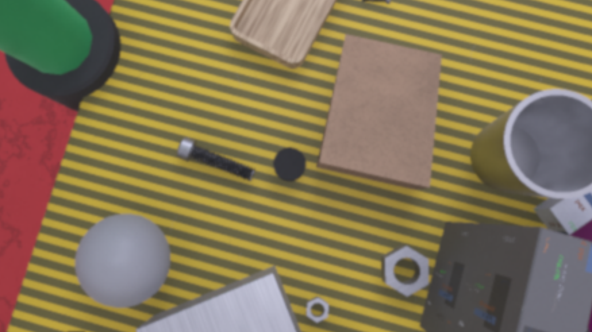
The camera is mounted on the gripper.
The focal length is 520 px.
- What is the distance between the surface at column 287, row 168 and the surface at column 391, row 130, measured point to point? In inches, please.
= 3.3
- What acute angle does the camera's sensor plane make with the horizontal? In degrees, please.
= 5
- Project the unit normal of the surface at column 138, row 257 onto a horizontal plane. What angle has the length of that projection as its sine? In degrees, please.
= 35
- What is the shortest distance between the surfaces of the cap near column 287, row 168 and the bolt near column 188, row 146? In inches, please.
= 0.6
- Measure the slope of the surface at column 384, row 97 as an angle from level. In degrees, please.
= 20
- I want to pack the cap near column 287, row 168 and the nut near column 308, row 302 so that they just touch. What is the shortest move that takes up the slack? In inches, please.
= 3.6
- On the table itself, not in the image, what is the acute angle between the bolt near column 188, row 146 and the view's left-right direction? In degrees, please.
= 21
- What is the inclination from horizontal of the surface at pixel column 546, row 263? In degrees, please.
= 0
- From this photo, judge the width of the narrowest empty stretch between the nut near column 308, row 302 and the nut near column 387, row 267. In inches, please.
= 1.8
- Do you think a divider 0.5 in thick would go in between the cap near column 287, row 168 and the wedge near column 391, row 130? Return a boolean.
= False
